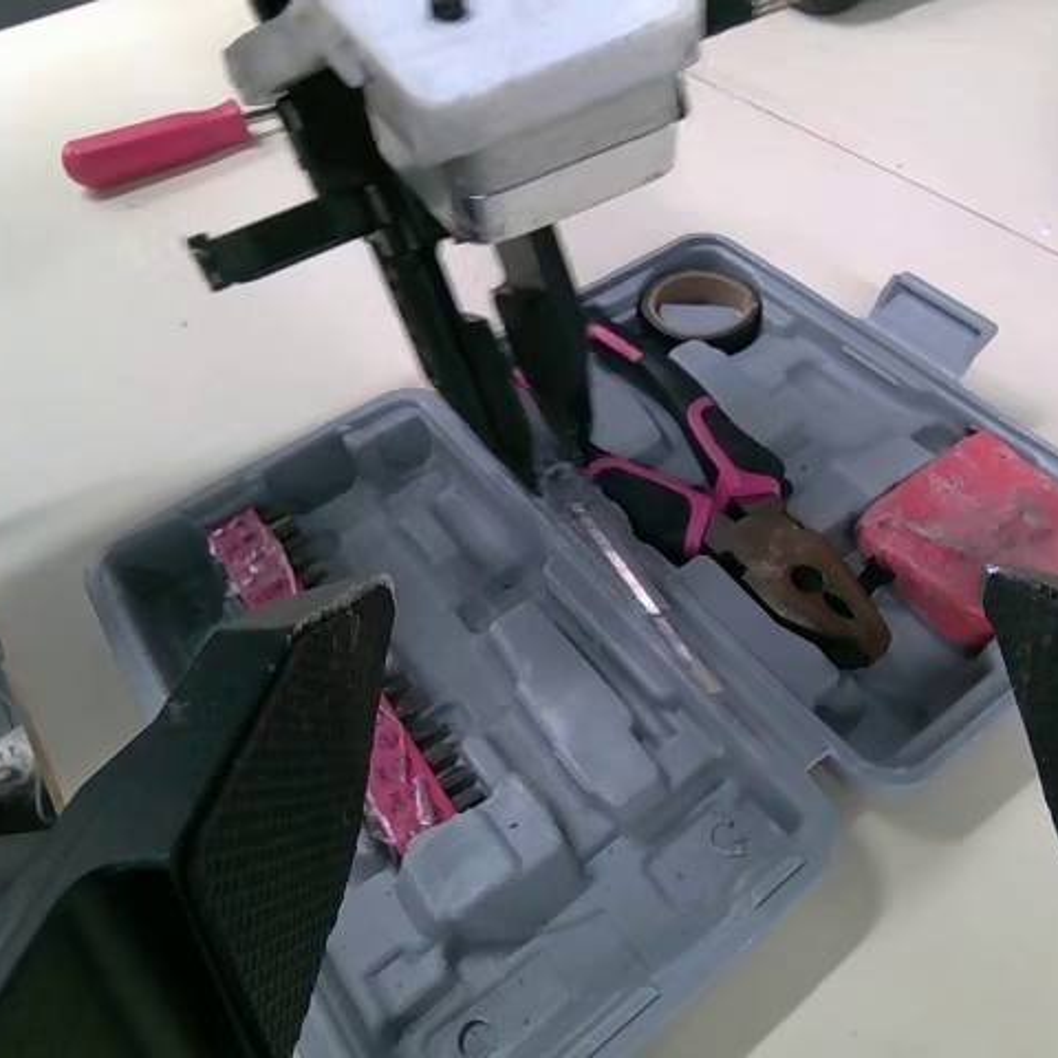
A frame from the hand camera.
> After a horizontal flip of the image, would the pink-handled screwdriver at [109, 159] sit on the left side of the tape roll at [686, 307]?
A: yes
B: no
B: no
> Suppose two copies of the pink-handled screwdriver at [109, 159] slid sideways at the same speed in opposite directions. Which way, left or right, is the one that exits the photo last going?
A: left
B: right
B: right
